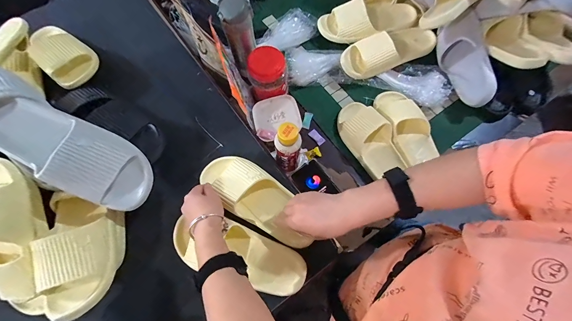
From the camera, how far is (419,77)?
0.682 meters

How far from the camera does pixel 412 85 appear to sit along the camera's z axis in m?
0.677

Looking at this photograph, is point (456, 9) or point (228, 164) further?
point (456, 9)

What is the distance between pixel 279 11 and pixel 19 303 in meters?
0.965

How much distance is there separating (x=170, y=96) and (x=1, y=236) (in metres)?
0.373

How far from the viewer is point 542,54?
0.562 m

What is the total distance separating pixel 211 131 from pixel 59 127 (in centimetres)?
25.5

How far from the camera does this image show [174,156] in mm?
538

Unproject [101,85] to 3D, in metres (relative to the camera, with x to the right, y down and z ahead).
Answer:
(-0.427, -0.173, 0.599)

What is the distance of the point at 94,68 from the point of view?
603mm

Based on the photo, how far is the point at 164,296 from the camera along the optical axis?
0.473 m

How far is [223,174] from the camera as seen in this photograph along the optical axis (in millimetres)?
483

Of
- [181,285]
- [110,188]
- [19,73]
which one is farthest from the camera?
[19,73]

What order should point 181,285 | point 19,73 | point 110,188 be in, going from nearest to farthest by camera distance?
point 110,188 → point 181,285 → point 19,73

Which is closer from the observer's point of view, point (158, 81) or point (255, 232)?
point (255, 232)

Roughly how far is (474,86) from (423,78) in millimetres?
119

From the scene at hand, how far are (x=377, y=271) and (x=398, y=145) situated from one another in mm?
339

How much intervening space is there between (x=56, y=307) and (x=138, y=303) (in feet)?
0.376

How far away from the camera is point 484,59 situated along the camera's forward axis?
0.618 meters

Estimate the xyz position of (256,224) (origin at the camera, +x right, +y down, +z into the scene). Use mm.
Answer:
(-56, 120, 487)

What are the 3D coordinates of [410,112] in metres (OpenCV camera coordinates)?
(0.305, -0.118, 0.633)

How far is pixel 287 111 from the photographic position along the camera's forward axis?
626mm

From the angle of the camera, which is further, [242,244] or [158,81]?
[158,81]
